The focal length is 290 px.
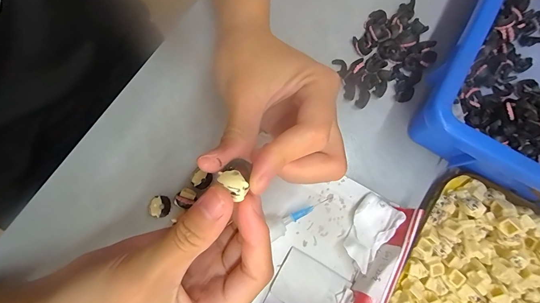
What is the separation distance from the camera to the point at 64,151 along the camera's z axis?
321 mm

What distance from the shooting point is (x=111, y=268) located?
0.131m

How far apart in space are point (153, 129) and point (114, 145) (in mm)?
34

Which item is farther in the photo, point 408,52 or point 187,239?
point 408,52

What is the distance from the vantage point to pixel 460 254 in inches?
8.39

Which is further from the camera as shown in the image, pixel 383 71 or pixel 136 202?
pixel 383 71

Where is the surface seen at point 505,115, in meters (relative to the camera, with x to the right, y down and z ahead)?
(0.188, -0.029, 0.234)

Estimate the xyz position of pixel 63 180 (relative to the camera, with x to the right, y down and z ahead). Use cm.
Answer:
(-16.2, 2.2, 22.4)

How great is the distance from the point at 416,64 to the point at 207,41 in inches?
7.21

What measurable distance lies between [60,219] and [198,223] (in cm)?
15.3

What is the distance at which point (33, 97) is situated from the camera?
0.275 metres

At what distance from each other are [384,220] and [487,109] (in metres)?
0.128

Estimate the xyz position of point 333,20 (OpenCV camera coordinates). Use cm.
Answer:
(6.3, -13.2, 28.9)

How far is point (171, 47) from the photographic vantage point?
24.3cm

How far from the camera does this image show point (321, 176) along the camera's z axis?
0.157 meters

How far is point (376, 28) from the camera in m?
0.256

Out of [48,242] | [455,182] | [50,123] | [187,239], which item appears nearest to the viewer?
[187,239]

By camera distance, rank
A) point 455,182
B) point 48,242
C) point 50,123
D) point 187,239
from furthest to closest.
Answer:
point 50,123
point 455,182
point 48,242
point 187,239

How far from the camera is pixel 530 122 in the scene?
0.739 ft

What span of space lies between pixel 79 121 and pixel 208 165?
0.861 feet

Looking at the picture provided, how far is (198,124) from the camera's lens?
0.239 meters

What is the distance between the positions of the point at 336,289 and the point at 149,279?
0.467 ft

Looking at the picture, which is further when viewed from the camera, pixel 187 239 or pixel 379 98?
pixel 379 98
